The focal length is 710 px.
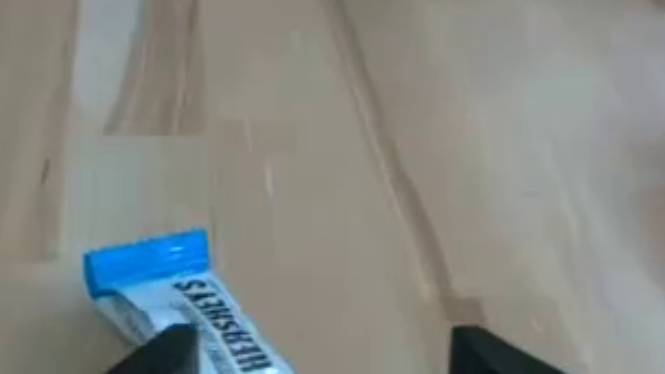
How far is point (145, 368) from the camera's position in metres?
0.086

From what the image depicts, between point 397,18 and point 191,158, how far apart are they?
114mm

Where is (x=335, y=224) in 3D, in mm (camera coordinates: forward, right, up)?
(203, 1, -11)

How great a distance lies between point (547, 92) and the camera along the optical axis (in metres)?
0.267

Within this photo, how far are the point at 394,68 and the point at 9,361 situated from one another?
0.539 feet

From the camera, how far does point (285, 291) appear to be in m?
0.183

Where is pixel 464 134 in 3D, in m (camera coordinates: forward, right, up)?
(0.241, 0.043, 0.017)

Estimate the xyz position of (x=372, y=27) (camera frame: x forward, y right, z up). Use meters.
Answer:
(0.279, 0.015, 0.060)

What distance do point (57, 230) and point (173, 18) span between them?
107 millimetres

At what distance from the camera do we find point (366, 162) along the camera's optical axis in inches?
8.78

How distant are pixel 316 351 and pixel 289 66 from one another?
0.115 meters

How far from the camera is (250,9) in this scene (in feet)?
0.895

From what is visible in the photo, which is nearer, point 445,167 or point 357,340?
point 357,340

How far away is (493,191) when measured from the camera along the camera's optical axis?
224 mm

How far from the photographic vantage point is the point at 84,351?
0.160 meters

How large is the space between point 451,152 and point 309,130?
46mm

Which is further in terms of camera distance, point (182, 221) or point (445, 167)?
point (445, 167)

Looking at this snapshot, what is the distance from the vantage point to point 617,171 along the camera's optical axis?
0.791 feet

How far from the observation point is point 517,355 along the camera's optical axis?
97 millimetres

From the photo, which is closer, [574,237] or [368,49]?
[574,237]

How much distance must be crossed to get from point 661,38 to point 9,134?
0.837 feet

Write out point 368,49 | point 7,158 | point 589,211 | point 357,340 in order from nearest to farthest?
point 357,340 → point 7,158 → point 589,211 → point 368,49

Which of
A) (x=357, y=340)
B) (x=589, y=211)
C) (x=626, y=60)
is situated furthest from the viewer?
(x=626, y=60)
